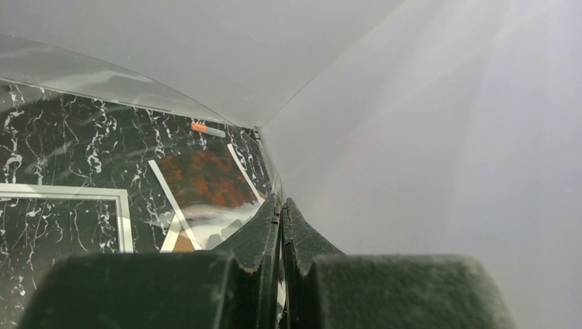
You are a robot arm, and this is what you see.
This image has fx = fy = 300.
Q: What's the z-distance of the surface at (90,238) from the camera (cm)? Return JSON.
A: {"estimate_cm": 55.6}
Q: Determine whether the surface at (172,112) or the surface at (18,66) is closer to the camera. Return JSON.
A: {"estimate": "surface at (18,66)"}
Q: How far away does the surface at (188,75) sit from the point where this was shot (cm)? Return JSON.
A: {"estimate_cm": 78.0}
